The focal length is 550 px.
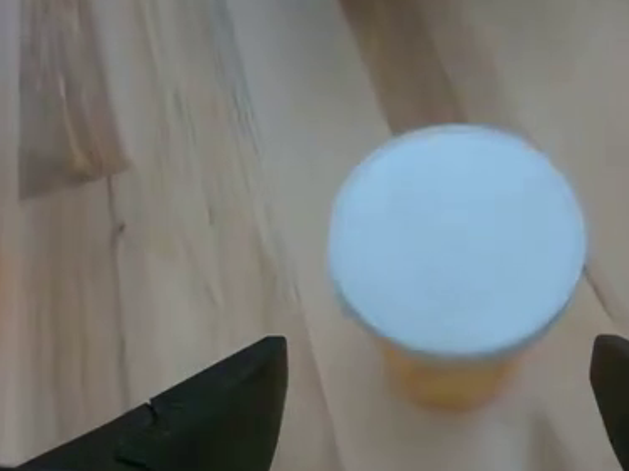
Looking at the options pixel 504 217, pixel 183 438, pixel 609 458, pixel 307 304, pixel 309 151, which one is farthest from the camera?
pixel 309 151

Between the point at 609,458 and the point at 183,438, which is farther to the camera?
the point at 609,458

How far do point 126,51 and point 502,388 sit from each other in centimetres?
19.4

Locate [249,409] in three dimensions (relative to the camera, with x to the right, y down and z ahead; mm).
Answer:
(-10, 27, 86)

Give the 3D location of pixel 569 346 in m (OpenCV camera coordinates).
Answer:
(0.070, 0.030, 0.140)

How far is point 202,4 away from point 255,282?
0.133 m

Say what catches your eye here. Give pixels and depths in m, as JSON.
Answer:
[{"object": "pill bottle", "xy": [455, 260], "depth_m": 0.091}]

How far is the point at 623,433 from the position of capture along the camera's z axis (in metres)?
0.086

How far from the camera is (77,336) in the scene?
0.576ft

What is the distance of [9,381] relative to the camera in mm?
173

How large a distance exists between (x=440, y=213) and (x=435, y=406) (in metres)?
0.068

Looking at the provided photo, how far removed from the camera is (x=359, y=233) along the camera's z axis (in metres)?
0.097

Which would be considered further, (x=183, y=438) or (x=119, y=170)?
(x=119, y=170)

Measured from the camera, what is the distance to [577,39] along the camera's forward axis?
7.46 inches

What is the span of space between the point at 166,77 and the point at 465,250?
0.545ft

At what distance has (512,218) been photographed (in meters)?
0.092

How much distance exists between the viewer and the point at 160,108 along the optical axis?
215mm

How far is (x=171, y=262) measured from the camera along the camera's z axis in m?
0.181
